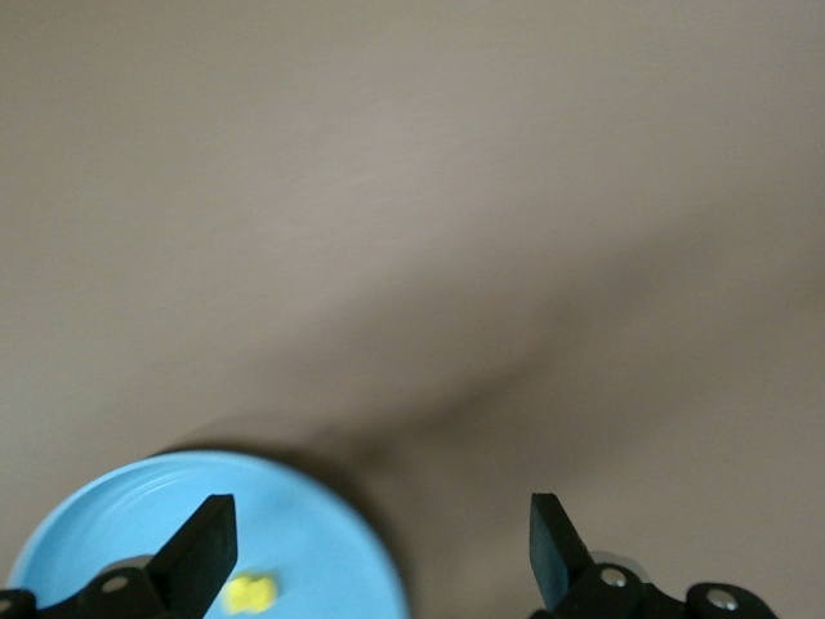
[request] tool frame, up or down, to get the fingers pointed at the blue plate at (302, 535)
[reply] down
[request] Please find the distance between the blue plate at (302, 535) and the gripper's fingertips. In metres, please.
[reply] 0.121
